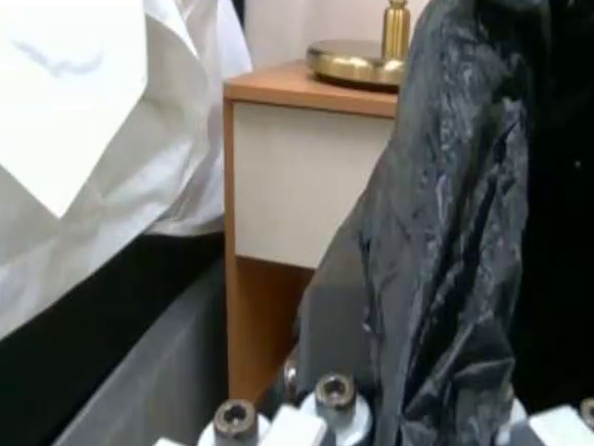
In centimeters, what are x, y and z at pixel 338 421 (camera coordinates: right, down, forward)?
(0.8, 2.9, 9.5)

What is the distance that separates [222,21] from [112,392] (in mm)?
486

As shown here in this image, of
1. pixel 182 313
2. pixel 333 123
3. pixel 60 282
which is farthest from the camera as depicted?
pixel 182 313

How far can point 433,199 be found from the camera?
0.343ft

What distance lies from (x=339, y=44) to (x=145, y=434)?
468 millimetres

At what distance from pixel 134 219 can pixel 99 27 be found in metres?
0.160

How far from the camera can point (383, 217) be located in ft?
0.374

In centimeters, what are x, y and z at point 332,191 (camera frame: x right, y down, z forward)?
(4.4, -2.7, 59.1)

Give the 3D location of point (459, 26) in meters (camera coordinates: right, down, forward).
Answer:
(0.039, -0.035, 0.118)

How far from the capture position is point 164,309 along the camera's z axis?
2.357 ft

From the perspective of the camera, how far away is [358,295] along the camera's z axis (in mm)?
115

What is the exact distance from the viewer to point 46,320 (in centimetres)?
49.2

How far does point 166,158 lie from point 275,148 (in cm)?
16.0

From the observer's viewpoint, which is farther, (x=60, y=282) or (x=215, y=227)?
(x=215, y=227)

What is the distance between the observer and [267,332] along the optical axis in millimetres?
784

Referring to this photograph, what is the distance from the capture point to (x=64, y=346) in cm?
52.3

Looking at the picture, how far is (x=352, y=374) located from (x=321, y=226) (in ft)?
1.648

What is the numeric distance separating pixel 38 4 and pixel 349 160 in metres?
0.337

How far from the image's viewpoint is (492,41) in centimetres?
12.0

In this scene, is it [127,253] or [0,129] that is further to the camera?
[127,253]

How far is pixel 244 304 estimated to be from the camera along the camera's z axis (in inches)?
27.47

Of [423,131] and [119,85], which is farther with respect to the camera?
[119,85]

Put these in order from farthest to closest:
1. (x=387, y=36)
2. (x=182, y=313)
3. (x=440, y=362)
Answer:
(x=182, y=313) → (x=387, y=36) → (x=440, y=362)
